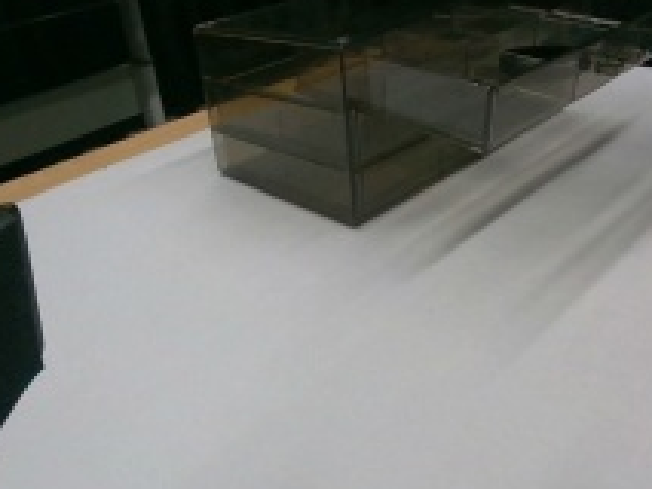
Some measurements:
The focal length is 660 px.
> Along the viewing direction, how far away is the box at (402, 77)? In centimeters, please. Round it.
36cm
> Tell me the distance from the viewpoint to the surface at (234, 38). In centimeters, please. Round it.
39cm
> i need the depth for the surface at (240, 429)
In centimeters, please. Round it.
25cm
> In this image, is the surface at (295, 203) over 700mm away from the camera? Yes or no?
no
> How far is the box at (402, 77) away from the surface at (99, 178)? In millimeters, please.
249mm
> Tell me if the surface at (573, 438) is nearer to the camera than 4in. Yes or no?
no
